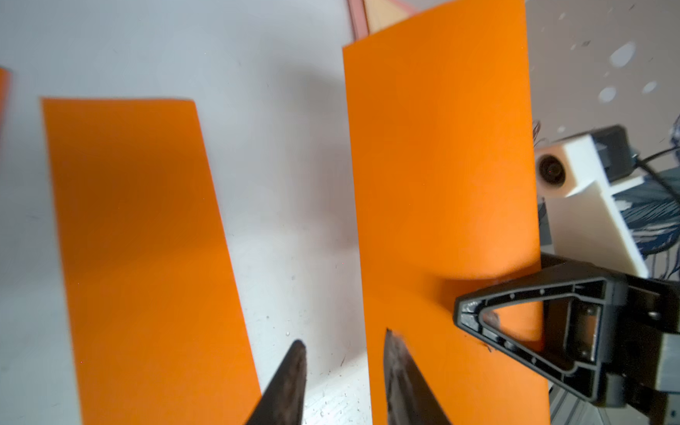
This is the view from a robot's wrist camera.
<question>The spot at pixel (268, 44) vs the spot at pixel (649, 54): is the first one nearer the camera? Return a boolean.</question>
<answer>True</answer>
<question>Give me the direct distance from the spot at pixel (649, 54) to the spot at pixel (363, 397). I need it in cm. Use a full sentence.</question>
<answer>The actual distance between the spot at pixel (649, 54) and the spot at pixel (363, 397) is close to 67.1 centimeters.</answer>
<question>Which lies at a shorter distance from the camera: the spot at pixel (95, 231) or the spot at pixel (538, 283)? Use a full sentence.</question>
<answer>Depth-wise, of the spot at pixel (95, 231) and the spot at pixel (538, 283), the nearer is the spot at pixel (538, 283).</answer>
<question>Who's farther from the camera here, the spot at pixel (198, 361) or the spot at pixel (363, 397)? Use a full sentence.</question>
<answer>Between the spot at pixel (198, 361) and the spot at pixel (363, 397), the more distant from the lens is the spot at pixel (363, 397).</answer>
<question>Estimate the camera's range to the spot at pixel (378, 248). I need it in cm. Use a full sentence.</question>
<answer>The camera is separated from the spot at pixel (378, 248) by 17.9 centimeters.</answer>
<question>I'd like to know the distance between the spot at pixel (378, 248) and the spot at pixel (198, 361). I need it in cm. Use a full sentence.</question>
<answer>The spot at pixel (378, 248) and the spot at pixel (198, 361) are 16.7 centimeters apart.</answer>
